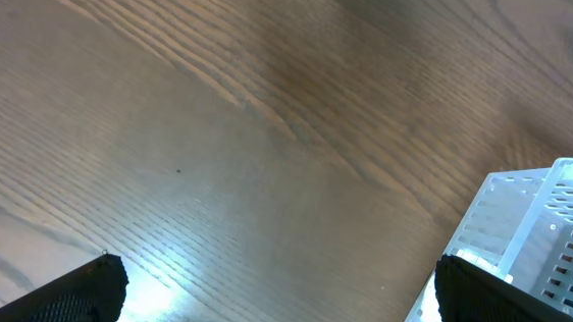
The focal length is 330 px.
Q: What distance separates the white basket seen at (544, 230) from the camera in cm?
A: 34.0 centimeters, roughly.
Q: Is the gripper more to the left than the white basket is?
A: Yes
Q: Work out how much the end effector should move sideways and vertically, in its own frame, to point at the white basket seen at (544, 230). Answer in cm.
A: It's 27.9 centimeters to the right and 14.7 centimeters down.
